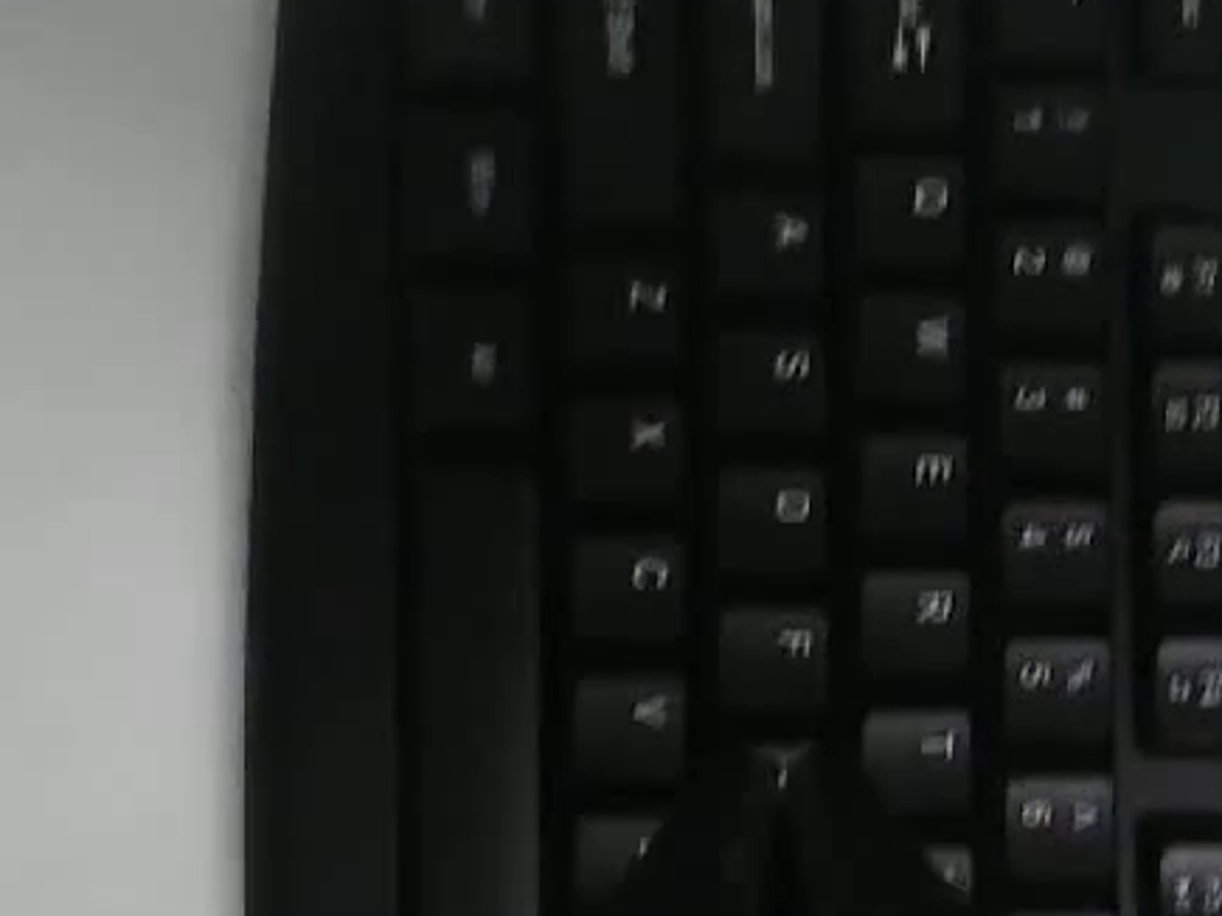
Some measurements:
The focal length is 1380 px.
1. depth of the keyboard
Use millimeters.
184 mm
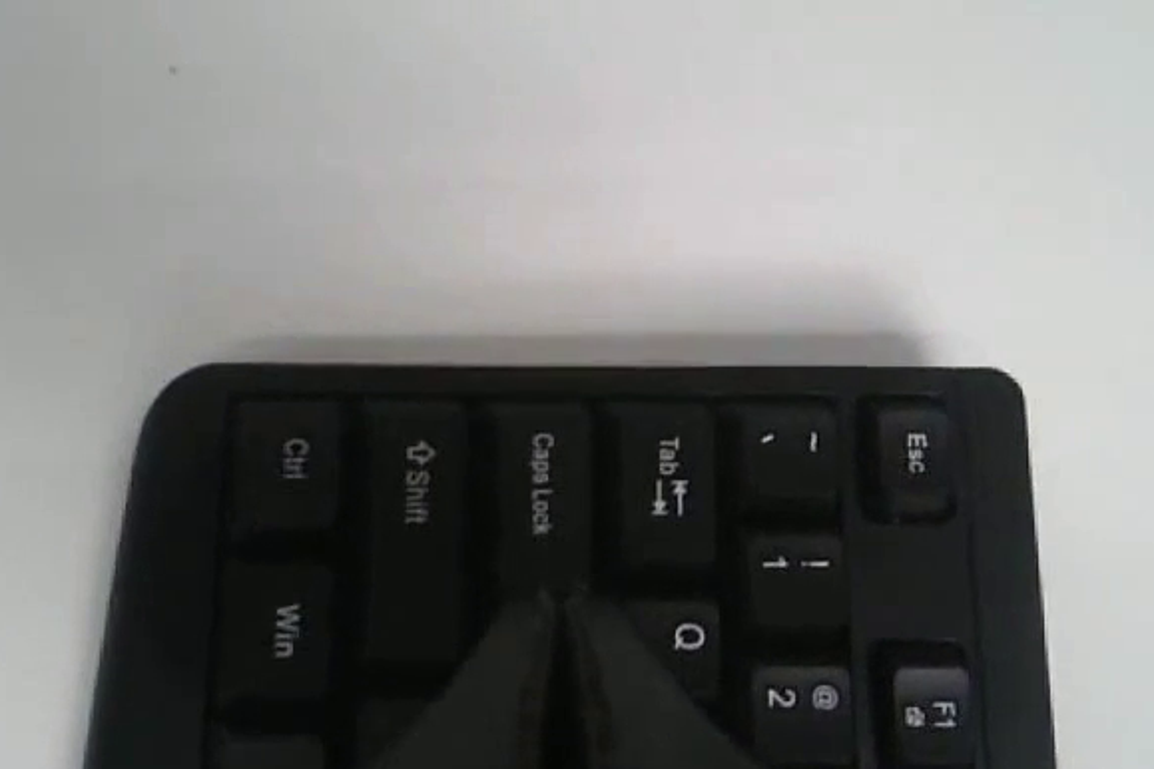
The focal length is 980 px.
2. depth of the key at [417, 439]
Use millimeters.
149 mm
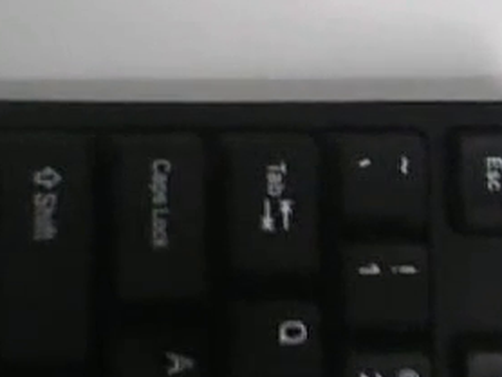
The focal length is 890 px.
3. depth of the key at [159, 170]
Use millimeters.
150 mm
